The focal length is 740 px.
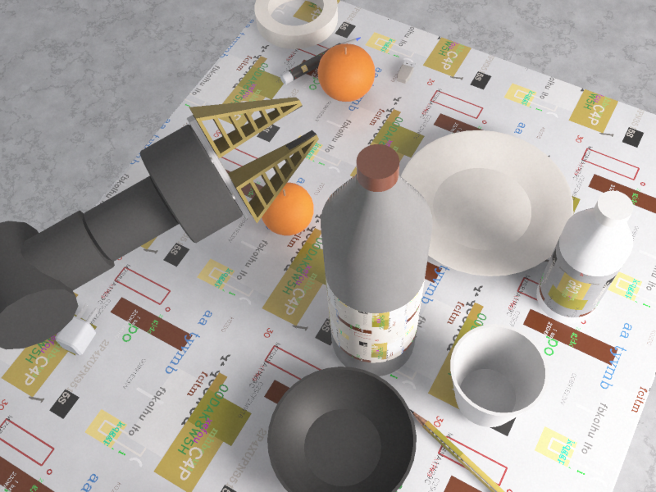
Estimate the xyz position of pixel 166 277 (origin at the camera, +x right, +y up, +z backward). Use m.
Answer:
(-0.181, -0.035, -0.829)

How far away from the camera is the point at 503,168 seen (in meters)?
0.877

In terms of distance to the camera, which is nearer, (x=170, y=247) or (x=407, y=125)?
(x=170, y=247)

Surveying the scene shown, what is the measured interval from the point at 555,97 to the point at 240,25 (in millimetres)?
1476

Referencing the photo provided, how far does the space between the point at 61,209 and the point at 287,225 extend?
1.278 metres

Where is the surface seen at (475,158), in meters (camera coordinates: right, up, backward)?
(0.176, 0.104, -0.883)

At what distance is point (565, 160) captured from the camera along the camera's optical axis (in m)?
0.886

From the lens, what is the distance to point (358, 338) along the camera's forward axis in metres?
0.681

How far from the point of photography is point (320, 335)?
2.580 ft

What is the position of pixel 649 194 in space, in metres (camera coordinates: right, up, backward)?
(0.373, 0.059, -0.857)

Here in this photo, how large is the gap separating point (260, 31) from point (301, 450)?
0.573 meters

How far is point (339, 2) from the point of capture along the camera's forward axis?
103.6 cm

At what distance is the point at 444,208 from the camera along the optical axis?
33.64 inches

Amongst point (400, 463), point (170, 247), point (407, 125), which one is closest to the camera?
point (400, 463)

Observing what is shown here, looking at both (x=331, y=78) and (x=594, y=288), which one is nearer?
(x=594, y=288)

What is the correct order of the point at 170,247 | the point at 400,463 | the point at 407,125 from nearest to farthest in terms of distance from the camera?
1. the point at 400,463
2. the point at 170,247
3. the point at 407,125

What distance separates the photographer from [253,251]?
841mm

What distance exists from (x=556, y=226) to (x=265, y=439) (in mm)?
391

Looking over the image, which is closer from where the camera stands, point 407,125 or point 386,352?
point 386,352

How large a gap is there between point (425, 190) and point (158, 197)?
389mm

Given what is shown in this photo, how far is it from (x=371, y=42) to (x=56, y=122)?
1.341m

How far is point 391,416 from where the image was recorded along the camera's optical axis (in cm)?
72.1

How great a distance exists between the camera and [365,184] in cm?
51.8
